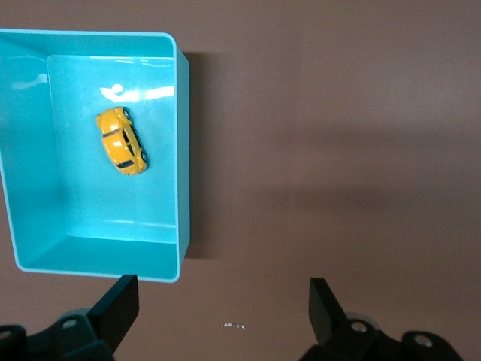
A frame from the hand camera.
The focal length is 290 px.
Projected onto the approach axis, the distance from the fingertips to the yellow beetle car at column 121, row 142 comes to 28 cm.
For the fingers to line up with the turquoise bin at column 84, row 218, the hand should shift 27 cm left.
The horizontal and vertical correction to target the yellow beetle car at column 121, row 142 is 17 cm left and 10 cm up.
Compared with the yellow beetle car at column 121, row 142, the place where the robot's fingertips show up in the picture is lower.
